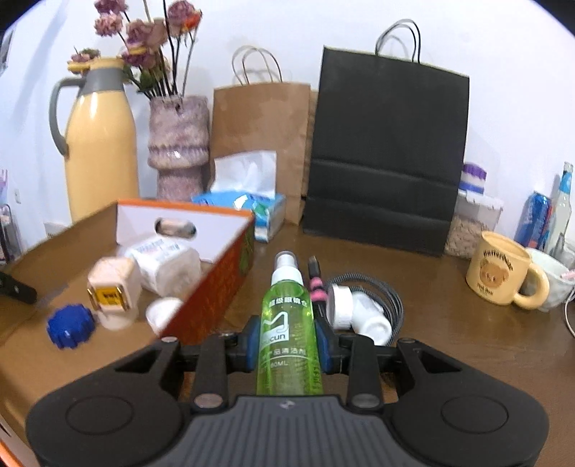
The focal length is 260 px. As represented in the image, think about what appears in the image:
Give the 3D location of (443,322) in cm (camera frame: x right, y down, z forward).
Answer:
(17.9, 7.3, 26.4)

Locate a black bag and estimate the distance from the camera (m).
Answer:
[388,154], 0.383 m

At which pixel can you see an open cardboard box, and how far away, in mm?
(215, 287), 210 mm

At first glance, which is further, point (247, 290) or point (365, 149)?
point (365, 149)

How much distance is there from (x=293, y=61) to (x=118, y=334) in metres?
0.552

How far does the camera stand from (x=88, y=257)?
296mm

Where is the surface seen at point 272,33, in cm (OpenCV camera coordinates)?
(-3.3, -47.1, 41.1)

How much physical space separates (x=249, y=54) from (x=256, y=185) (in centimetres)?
31.4

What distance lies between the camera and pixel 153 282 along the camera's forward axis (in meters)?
0.248

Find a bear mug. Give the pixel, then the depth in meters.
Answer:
(499, 272), 0.284 meters

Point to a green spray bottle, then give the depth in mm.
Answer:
[287,323], 121 mm

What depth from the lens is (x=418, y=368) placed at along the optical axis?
0.069m

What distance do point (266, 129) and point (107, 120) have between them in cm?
28.5

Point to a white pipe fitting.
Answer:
(359, 312)

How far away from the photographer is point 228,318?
0.251 meters

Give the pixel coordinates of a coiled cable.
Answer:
(391, 298)

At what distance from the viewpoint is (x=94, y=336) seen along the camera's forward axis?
0.197 meters

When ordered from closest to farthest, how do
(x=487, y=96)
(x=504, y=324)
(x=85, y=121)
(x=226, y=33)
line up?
(x=504, y=324), (x=85, y=121), (x=487, y=96), (x=226, y=33)

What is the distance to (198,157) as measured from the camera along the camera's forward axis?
1.606 feet

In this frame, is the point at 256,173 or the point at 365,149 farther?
the point at 256,173

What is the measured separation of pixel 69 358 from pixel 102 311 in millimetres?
59

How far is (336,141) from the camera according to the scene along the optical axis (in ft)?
1.293

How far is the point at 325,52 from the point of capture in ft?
1.112
